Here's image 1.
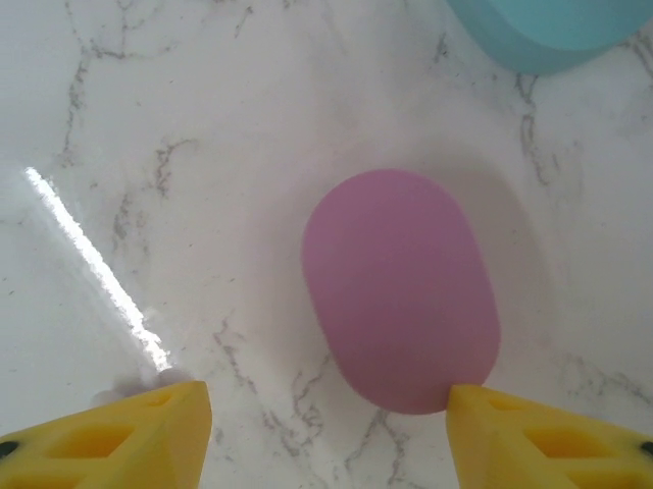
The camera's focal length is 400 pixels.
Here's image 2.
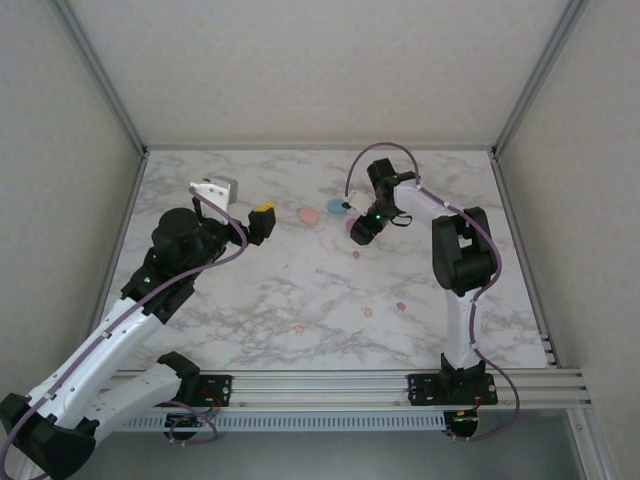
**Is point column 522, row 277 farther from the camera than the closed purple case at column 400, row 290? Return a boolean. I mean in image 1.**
True

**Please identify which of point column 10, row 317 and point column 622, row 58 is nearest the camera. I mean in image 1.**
point column 622, row 58

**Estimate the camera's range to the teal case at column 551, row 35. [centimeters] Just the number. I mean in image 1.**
8.5

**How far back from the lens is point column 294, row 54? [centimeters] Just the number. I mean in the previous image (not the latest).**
11.2

